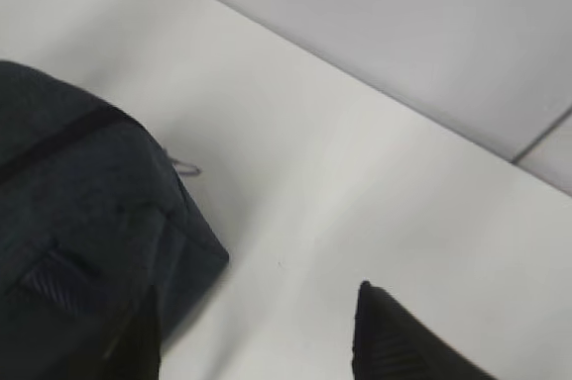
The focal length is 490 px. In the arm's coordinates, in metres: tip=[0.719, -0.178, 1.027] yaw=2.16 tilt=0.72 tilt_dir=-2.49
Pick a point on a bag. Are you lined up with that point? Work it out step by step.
Bag: pixel (51, 207)
Where the gripper would land if lowered vertically: (266, 349)
Offset right in the image ≈ -0.090 m
Offset up in the image ≈ 0.055 m
Image right, in the arm's axes = (cos(yaw), sin(yaw)) = (cos(2.16), sin(2.16)) = (-0.556, 0.831)
Image up, in the arm's axes = (-sin(yaw), cos(yaw)) = (-0.831, -0.556)
Move = offset right × image right + offset up × image up = -0.090 × (-0.556, 0.831) + 0.055 × (-0.831, -0.556) = (0.004, -0.105) m
Target = tip + move = (0.719, -0.178) + (0.004, -0.105) = (0.723, -0.283) m
Length of the move = √(0.004² + (-0.105)²) = 0.105 m
Lined up (within 0.02 m)? 0.105 ≥ 0.02, so no
